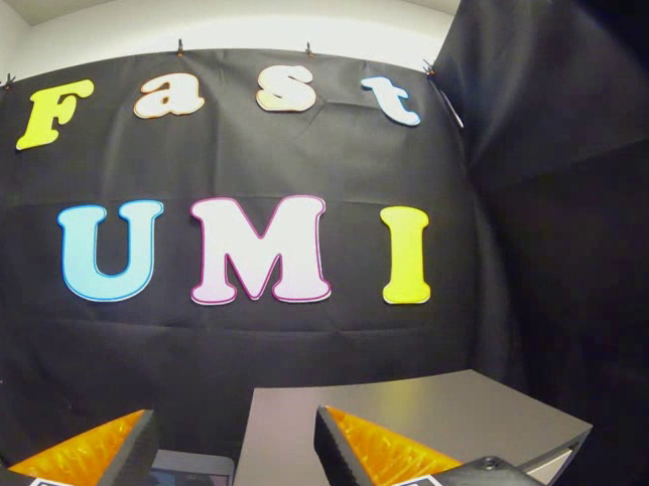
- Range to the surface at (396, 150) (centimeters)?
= 54.9
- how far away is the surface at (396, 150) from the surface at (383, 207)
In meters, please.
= 0.128
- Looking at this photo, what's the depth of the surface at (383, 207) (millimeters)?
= 520
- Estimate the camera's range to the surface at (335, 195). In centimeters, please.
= 50.5
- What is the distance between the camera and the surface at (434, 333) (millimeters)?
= 497
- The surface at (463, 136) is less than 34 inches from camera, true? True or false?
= True.
